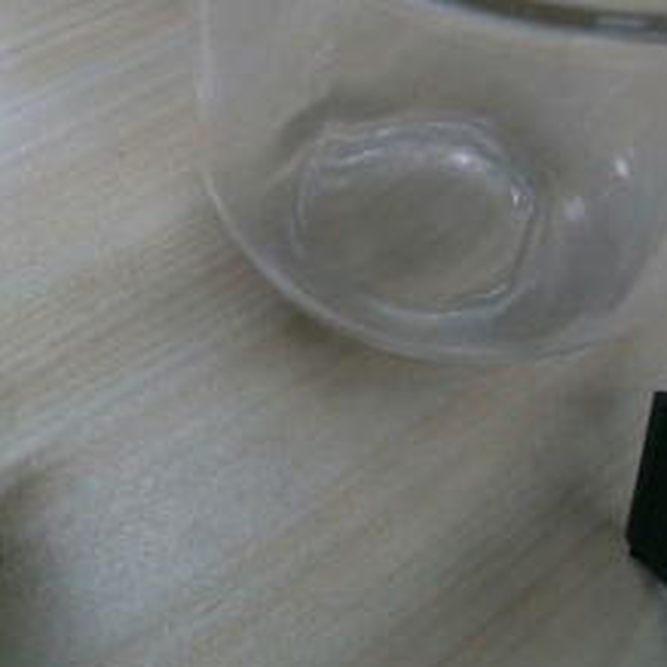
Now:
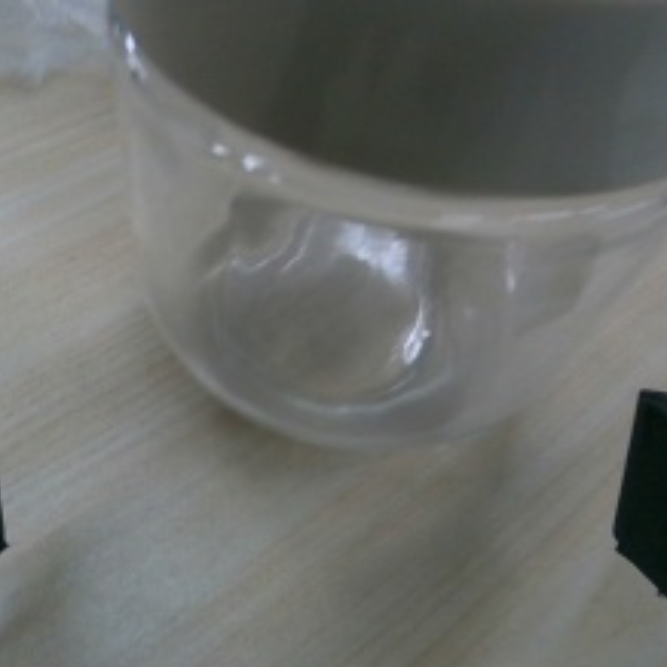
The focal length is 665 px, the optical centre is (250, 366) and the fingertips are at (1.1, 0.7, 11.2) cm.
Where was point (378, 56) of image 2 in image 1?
out of view
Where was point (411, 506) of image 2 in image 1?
[511, 427]
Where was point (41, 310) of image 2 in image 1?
[89, 210]
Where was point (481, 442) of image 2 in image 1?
[591, 357]
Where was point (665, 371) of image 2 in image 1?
out of view
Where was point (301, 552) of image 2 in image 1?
[383, 477]
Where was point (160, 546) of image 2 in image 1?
[225, 468]
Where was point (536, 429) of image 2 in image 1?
[654, 346]
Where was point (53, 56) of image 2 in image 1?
out of view
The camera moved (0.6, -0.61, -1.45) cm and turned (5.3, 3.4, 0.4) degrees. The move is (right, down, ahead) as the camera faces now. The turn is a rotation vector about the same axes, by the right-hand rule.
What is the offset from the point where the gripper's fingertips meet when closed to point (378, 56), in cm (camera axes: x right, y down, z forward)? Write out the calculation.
Match in image 1: out of view, so can't triangulate
Estimated depth ~ 14.0 cm
Right of the camera = (x - centre x) * depth / focal length = (378 - 250) * 14.0 / 665 = 2.7 cm
Down from the camera = (y - centre y) * depth / focal length = (56 - 366) * 14.0 / 665 = -6.5 cm
Offset = (right, down, depth) - fingertips = (2.7, -6.5, 14.0) - (1.1, 0.7, 11.2) = (1.6, -7.2, 2.8) cm
Would closing now pinch that exact spot? no
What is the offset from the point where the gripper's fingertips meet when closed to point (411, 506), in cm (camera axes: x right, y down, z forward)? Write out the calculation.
Match in image 1: (511, 427)
Lens distortion: small
Corrected for the turn = (511, 427) rotated by (-5.3, -3.4, -0.4) degrees = (470, 486)
Disparity in x = 470 - 411 = 59 px
Pixels from centre = 470 - 250 = 220 px
Depth = (focal length * move right - pixels from centre * move ahead) / disparity = (665 * 0.6 - 220 * (-1.45)) / 59 = (399 - (-319)) / 59 = 718 / 59 = 12.2 cm
Right of the camera = (x - centre x) * depth / focal length = (411 - 250) * 12.2 / 665 = 3.0 cm
Down from the camera = (y - centre y) * depth / focal length = (506 - 366) * 12.2 / 665 = 2.6 cm
Offset = (right, down, depth) - fingertips = (3.0, 2.6, 12.2) - (1.1, 0.7, 11.2) = (1.9, 1.9, 1.0) cm
Would closing now pinch that exact spot? no
